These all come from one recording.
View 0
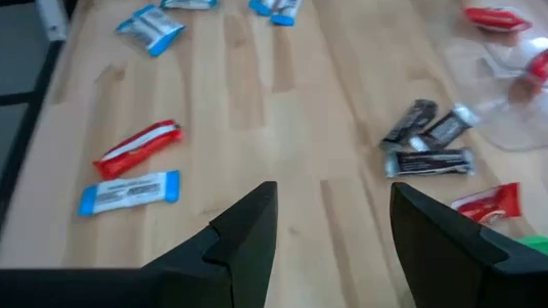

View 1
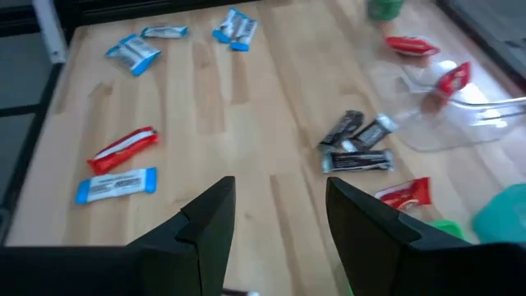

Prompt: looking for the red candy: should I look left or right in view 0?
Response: left

